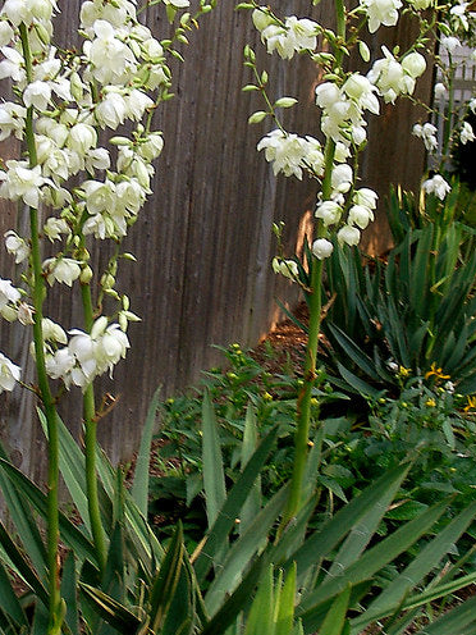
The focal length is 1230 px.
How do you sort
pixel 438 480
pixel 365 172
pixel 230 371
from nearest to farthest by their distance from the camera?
pixel 438 480 < pixel 230 371 < pixel 365 172

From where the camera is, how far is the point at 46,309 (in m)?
3.96

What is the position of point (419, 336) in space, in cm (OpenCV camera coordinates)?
(76, 8, 527)

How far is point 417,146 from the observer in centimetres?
965

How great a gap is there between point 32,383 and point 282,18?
294 cm

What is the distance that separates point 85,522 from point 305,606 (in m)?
0.99

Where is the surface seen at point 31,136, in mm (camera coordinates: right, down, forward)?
(-381, -334, 2261)

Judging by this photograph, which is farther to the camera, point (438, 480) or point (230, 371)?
point (230, 371)

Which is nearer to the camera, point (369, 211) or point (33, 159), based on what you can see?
point (33, 159)

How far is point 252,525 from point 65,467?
19.5 inches

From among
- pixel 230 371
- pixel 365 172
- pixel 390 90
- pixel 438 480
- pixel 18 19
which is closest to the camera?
pixel 18 19

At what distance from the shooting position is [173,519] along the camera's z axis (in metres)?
4.10

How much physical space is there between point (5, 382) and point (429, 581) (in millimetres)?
2117

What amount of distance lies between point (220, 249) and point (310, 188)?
139 cm

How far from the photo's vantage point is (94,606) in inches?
102

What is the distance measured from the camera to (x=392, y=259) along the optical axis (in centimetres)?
573

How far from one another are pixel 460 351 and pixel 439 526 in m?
1.52

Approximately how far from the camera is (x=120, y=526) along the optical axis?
8.71ft

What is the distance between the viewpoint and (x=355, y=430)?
4.89m

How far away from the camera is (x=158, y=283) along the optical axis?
489 centimetres

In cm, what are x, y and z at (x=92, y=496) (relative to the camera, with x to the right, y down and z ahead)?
(-31, 38, 260)

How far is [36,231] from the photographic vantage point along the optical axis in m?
2.39

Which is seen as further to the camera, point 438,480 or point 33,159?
point 438,480
